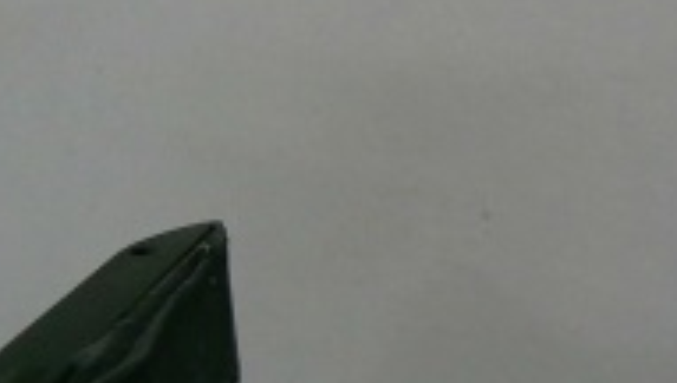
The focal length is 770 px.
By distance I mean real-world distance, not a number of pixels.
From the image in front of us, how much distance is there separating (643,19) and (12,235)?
14.4cm

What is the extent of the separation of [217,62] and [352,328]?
73mm

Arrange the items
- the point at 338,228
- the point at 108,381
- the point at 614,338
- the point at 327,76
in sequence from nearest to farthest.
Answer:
the point at 108,381 → the point at 614,338 → the point at 338,228 → the point at 327,76

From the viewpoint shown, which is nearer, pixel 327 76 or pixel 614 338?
pixel 614 338

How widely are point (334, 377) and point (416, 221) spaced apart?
35mm

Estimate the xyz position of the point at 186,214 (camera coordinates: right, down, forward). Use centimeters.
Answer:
(-2.9, 0.5, 16.3)

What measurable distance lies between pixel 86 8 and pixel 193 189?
6.1cm

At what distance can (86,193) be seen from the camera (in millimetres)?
169

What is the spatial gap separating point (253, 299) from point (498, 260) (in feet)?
0.155

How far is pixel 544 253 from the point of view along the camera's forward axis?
0.483 ft

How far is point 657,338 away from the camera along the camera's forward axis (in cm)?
13.5

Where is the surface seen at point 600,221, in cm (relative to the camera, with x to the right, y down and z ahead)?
(5.3, 0.6, 14.9)

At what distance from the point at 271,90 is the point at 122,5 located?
47 millimetres

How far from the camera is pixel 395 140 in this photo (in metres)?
0.166

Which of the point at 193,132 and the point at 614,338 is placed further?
the point at 193,132

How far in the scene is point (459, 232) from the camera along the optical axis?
0.500ft

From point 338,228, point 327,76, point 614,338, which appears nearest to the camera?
point 614,338

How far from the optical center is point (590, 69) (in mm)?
170

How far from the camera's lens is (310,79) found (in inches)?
7.02

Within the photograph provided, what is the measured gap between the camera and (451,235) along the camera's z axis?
0.500 feet

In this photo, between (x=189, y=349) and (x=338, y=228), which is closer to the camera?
(x=189, y=349)

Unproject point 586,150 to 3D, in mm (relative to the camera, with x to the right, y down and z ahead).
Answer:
(53, -9, 158)

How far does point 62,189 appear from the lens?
170 mm
